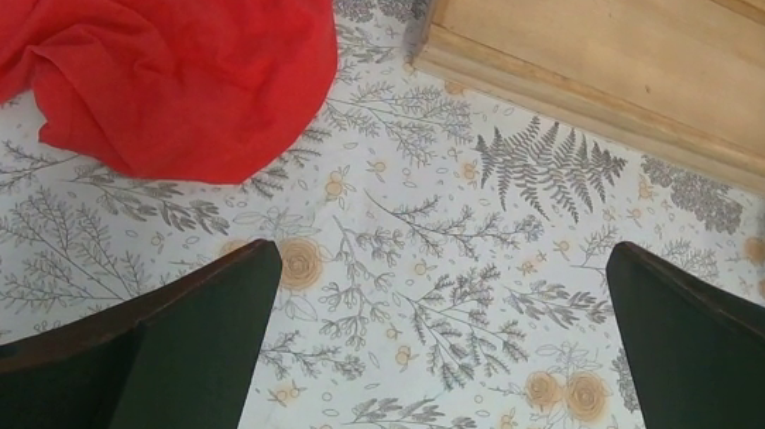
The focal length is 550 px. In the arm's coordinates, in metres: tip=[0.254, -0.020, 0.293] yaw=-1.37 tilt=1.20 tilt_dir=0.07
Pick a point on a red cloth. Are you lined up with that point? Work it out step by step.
Red cloth: at (167, 28)
Spot straight below the gripper: (322, 313)
Error right in the picture: about -0.129 m
Error up in the picture: about 0.194 m
Picture right, in the arm's axes = (cos(yaw), sin(yaw)) = (cos(-1.37), sin(-1.37)) = (0.199, -0.980)
Picture up, in the arm's axes = (-sin(yaw), cos(yaw)) = (0.980, 0.199)
Move = error right * picture right + error up * picture up = -0.129 * (0.199, -0.980) + 0.194 * (0.980, 0.199) = (0.164, 0.165) m
New position = tip + move = (0.254, -0.020) + (0.164, 0.165) = (0.418, 0.145) m
Length of the move = sqrt(0.164^2 + 0.165^2) = 0.233 m
Lined up (within 0.02 m)? 0.233 >= 0.02, so no
